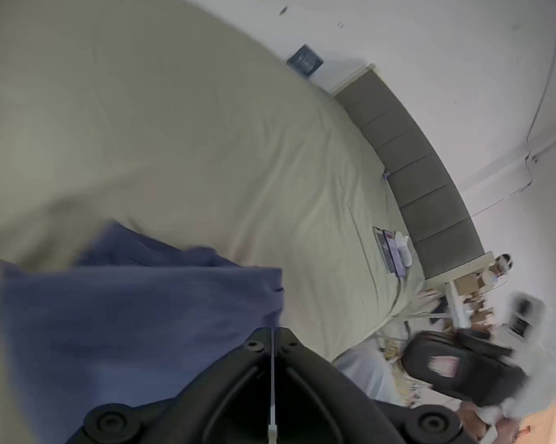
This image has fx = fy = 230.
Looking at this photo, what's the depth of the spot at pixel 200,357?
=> Roughly 17.3 cm from the viewpoint.
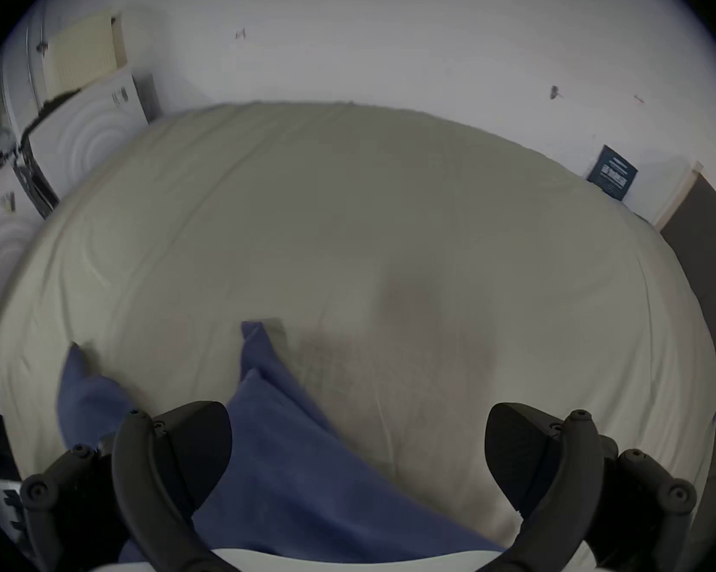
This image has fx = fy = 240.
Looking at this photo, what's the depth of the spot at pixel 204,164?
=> Roughly 35.5 cm from the viewpoint.
